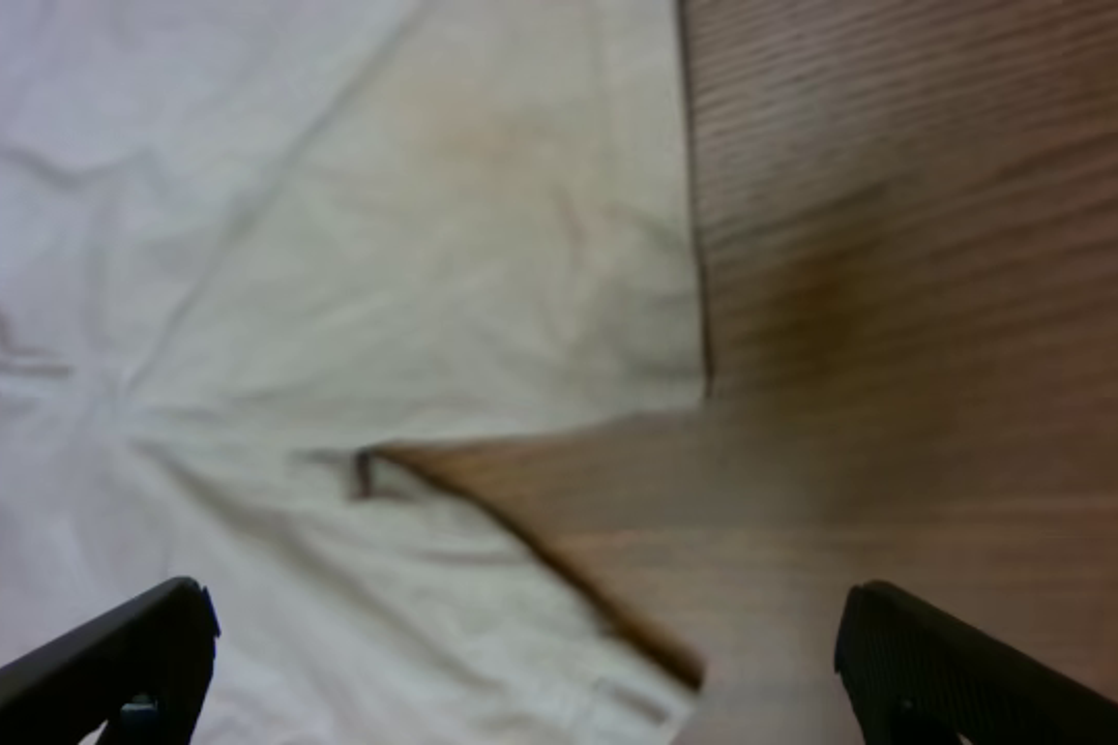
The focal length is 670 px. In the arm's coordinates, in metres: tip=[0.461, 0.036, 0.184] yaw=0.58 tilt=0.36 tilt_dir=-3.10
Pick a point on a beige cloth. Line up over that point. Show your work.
Beige cloth: pixel (280, 228)
Spot straight below the gripper: (673, 349)
Error right in the image ≈ -0.185 m
Error up in the image ≈ 0.045 m
Image right, in the arm's axes = (cos(yaw), sin(yaw)) = (cos(0.58), sin(0.58)) = (0.836, 0.548)
Image up, in the arm's axes = (-sin(yaw), cos(yaw)) = (-0.548, 0.836)
Move = error right * image right + error up * image up = -0.185 * (0.836, 0.548) + 0.045 * (-0.548, 0.836) = (-0.179, -0.064) m
Goal = tip + move = (0.461, 0.036) + (-0.179, -0.064) = (0.282, -0.028) m
Length of the move = sqrt((-0.179)^2 + (-0.064)^2) = 0.190 m
Lined up to begin with (within 0.02 m)? 0.190 >= 0.02, so no
